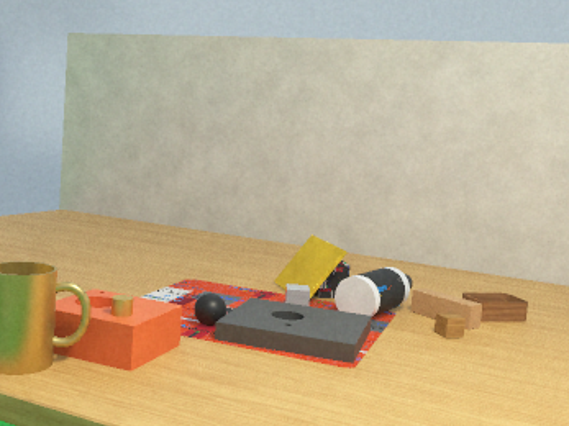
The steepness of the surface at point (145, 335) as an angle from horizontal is 90 deg.
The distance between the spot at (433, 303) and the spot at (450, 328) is 4 inches.
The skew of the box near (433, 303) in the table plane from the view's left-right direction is 49 deg.
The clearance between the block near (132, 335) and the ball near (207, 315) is 3 inches.
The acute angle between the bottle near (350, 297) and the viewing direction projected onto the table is 32 deg.
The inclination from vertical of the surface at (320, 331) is 88 deg.
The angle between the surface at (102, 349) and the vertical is 0 deg.
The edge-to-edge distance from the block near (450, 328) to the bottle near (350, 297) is 3 inches.
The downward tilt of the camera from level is 7 deg.
